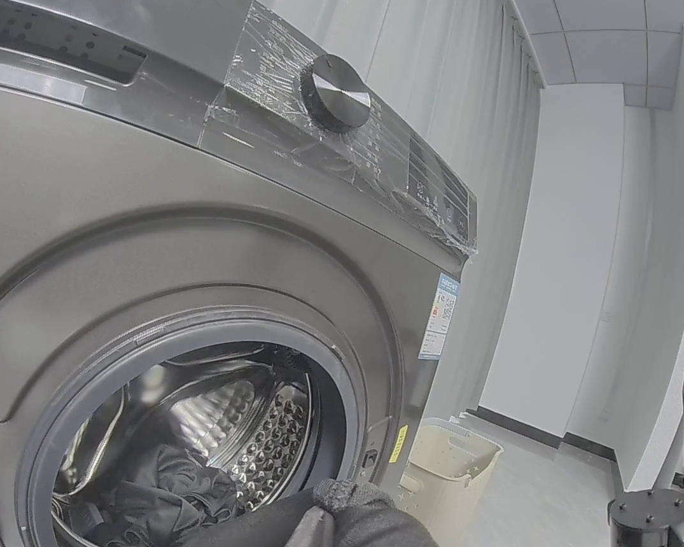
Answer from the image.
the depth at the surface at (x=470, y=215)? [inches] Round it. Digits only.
17
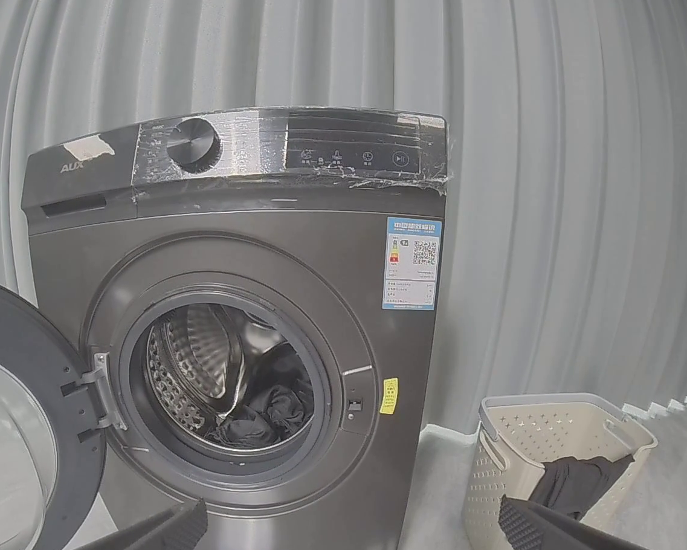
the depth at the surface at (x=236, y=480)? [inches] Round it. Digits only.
17
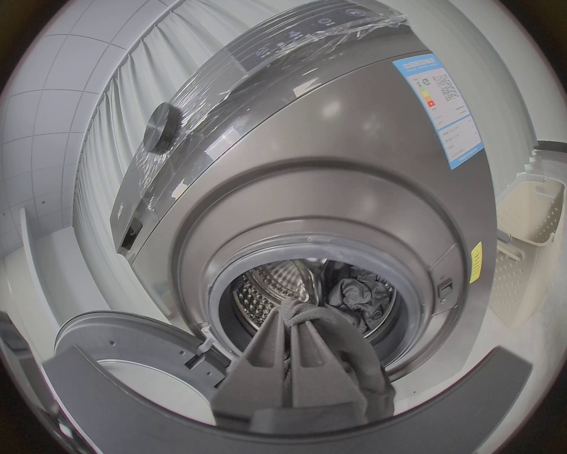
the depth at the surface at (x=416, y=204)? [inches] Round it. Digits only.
4
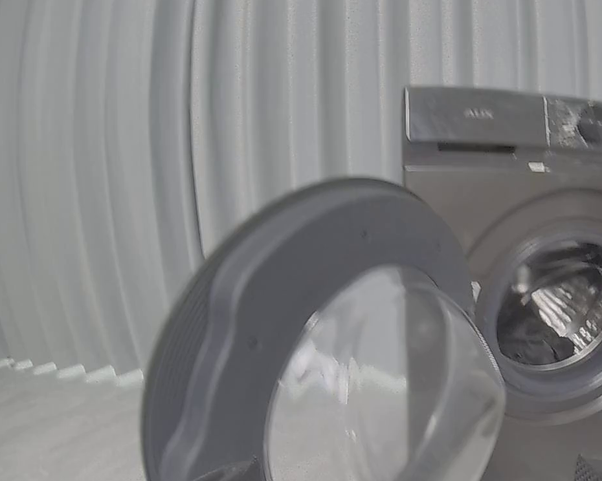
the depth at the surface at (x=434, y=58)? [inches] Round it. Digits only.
36
